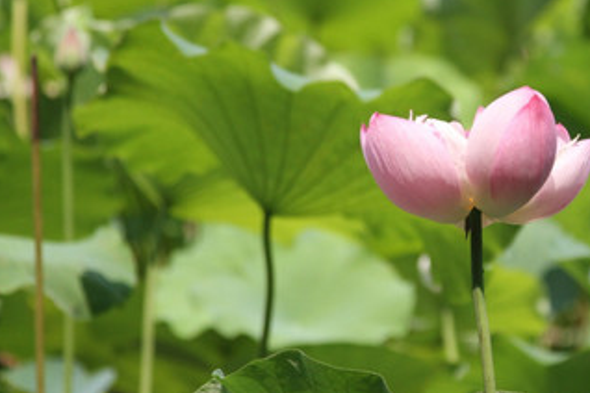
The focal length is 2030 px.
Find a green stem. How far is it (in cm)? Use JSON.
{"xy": [65, 238], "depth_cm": 213.4}
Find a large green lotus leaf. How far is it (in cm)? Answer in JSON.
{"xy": [242, 121], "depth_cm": 197.5}
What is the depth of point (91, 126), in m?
2.161
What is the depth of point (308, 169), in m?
1.994
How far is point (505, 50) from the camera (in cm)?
319.9
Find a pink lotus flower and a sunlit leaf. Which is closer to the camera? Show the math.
Pink lotus flower: at (479, 162), depth: about 154.2 cm
Sunlit leaf: at (299, 290), depth: about 255.2 cm
Compare the depths: 154.2 < 255.2
Answer: pink lotus flower
